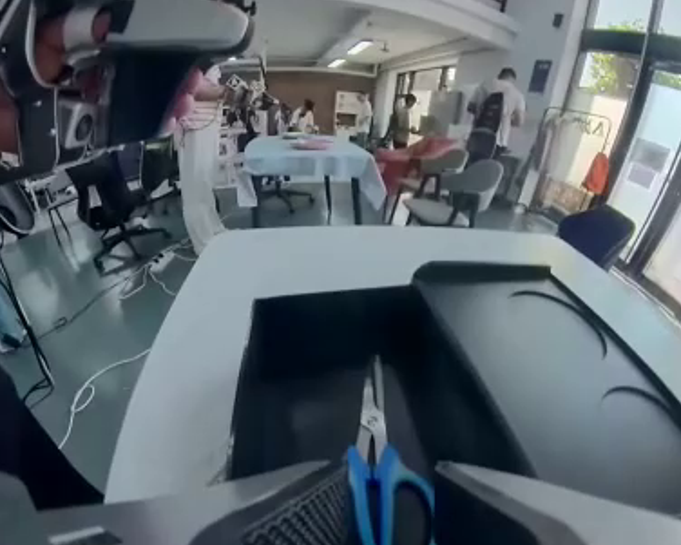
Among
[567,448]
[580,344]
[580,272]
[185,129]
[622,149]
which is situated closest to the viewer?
[567,448]

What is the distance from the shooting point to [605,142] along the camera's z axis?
212.9 centimetres

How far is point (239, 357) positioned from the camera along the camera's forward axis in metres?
0.242

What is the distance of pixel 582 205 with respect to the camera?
2.673m

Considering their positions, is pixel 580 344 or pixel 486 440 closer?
pixel 486 440

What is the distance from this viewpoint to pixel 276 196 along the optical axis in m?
3.159

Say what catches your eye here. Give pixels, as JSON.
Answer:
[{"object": "blue-handled scissors", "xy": [388, 520]}]

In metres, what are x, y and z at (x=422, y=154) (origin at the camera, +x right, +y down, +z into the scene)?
(0.755, -1.165, 2.549)

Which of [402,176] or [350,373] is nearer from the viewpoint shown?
[350,373]

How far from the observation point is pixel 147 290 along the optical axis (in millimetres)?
1698

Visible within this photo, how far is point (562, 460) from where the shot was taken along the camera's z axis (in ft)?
0.270

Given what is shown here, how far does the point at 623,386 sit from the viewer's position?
4.32 inches

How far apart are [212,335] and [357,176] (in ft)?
4.444

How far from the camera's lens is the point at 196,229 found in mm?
1767

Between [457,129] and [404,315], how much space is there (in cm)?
482.0

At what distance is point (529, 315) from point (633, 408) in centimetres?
9.8

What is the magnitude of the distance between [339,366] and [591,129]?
399.6cm

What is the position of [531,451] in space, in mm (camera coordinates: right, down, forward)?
(87, 81, 88)
